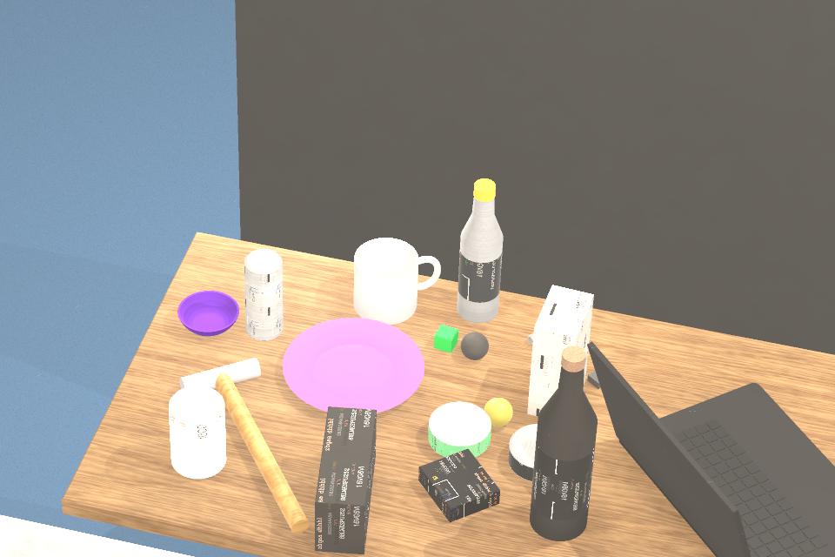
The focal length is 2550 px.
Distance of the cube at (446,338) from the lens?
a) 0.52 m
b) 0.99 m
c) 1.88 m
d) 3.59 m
d)
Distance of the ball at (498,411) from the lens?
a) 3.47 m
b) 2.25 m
a)
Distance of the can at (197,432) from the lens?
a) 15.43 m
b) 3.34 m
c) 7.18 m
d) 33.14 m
b)
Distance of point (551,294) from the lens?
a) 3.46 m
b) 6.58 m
a)
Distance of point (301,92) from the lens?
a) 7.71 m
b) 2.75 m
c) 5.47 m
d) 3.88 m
d)
